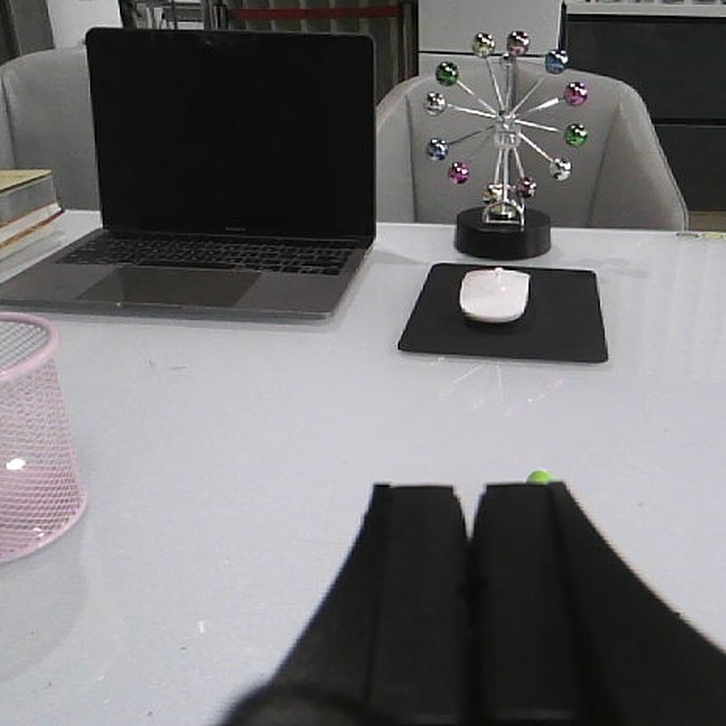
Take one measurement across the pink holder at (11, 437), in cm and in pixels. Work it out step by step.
Real size ≈ 12.0 cm
Opposite edges: (25, 317), (25, 555)
Size in the image = 555 - 317 = 238 px
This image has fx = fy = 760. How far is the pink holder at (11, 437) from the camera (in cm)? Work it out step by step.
Depth = focal length × real size / size in the image = 760 × 12.0 / 238 = 38.3 cm
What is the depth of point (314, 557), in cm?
38.2
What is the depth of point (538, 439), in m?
0.483
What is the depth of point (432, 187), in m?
1.045
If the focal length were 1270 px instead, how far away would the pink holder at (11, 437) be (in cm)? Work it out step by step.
Depth = focal length × real size / size in the image = 1270 × 12.0 / 238 = 64.0 cm
